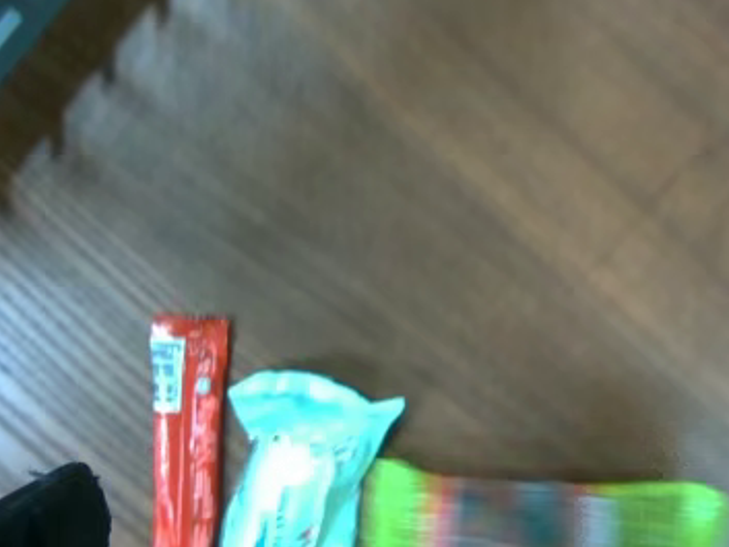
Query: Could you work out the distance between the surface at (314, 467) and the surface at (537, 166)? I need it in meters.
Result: 0.171 meters.
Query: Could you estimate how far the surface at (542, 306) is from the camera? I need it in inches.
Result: 12.7 inches.
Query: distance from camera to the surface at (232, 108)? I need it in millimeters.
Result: 310 millimeters.
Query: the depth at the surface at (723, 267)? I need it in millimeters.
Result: 322 millimeters.
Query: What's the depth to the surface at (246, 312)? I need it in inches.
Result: 12.5 inches.
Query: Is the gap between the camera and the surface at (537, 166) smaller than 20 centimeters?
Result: No.
